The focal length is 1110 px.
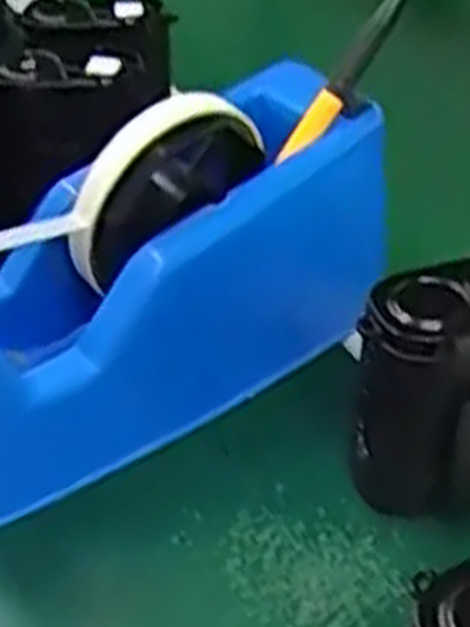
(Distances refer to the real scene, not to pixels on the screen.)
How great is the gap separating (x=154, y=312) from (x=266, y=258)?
53 millimetres

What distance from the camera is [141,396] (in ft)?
1.328

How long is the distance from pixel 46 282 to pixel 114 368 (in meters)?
0.056

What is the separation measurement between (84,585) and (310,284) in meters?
0.148

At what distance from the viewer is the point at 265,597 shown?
36.6 centimetres

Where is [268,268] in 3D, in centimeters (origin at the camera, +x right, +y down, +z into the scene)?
(1.2, -1.7, 42.3)

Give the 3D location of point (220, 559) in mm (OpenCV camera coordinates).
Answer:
(-5, 84, 377)

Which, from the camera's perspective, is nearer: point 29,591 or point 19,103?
point 29,591

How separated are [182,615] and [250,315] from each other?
12.0 cm

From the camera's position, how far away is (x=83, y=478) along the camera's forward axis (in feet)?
1.319

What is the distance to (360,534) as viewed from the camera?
0.387m

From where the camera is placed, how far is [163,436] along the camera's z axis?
418 millimetres

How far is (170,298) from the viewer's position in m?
0.396

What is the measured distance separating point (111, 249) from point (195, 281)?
0.034 metres

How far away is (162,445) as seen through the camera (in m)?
0.418

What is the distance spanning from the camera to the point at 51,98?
0.487 metres

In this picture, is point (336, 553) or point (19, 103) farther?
point (19, 103)

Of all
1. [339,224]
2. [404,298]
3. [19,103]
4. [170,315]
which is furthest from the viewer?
[19,103]

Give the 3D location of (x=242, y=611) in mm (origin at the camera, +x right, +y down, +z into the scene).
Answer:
(3, 98, 362)

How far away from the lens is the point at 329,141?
42.7 centimetres

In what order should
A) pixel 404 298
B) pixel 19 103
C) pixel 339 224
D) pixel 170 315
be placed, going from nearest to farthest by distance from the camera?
pixel 404 298, pixel 170 315, pixel 339 224, pixel 19 103

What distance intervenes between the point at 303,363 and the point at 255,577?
11.0 cm
